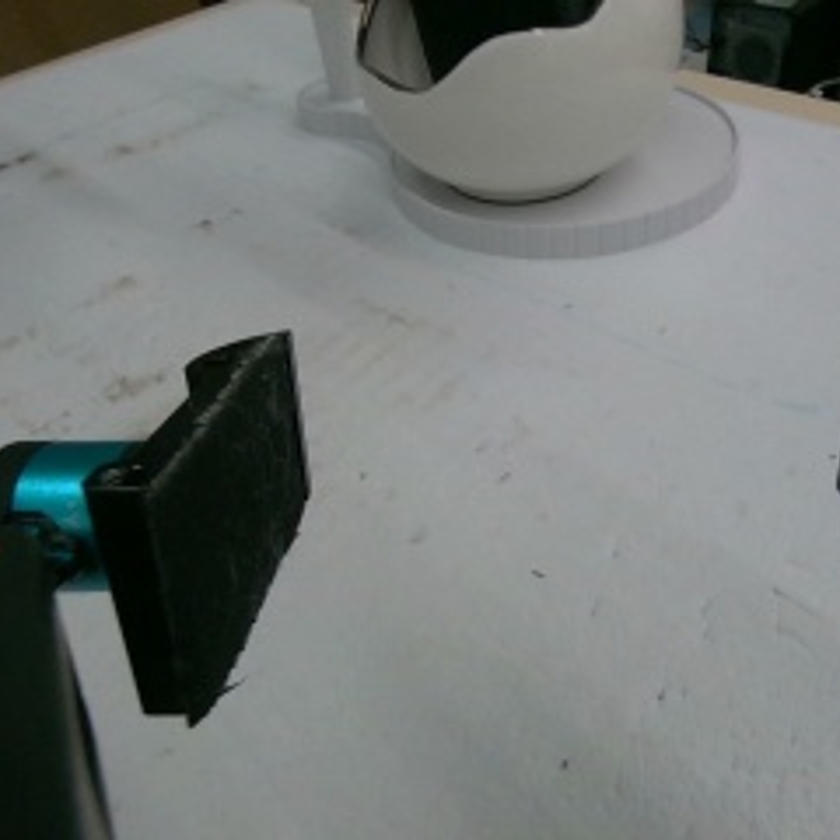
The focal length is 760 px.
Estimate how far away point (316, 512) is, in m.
0.227
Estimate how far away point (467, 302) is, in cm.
29.8
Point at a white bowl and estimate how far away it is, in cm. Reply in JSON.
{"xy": [544, 110], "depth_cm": 27.2}
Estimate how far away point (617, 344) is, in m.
0.272
